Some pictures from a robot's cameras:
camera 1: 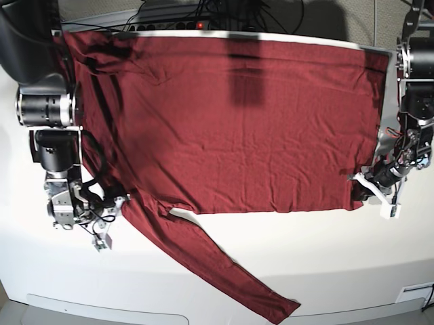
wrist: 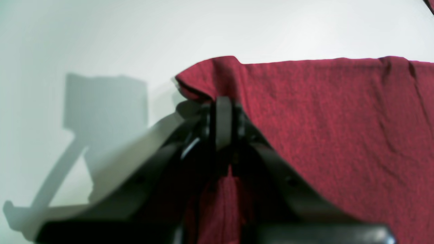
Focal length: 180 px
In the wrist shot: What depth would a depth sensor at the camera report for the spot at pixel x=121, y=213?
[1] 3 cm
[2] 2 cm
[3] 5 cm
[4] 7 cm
3
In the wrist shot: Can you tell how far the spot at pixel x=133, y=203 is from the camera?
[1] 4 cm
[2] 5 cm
2
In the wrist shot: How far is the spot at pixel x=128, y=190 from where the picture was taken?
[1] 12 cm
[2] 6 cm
2
